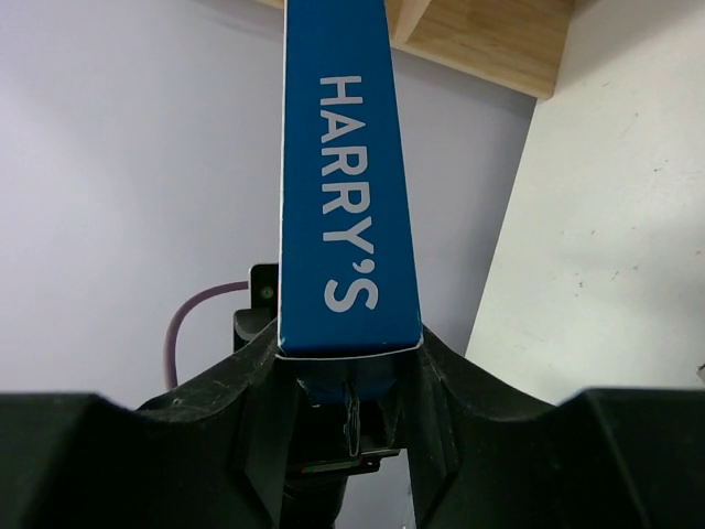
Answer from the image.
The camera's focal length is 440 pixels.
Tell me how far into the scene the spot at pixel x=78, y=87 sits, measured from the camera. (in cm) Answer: Close to 52.6 cm.
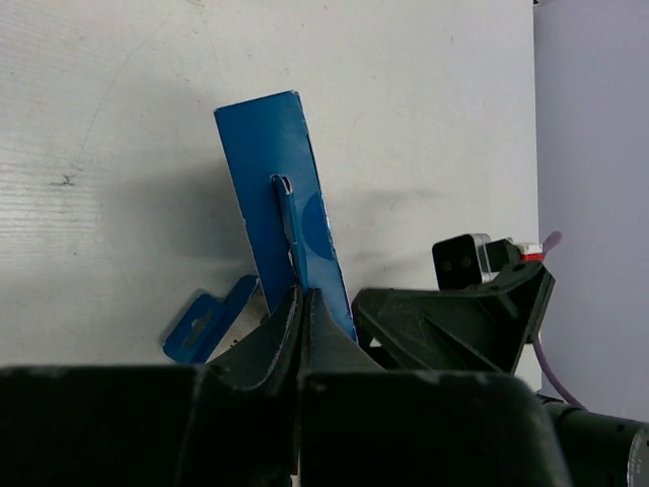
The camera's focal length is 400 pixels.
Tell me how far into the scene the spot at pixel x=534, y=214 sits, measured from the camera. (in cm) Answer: Close to 68.6 cm.
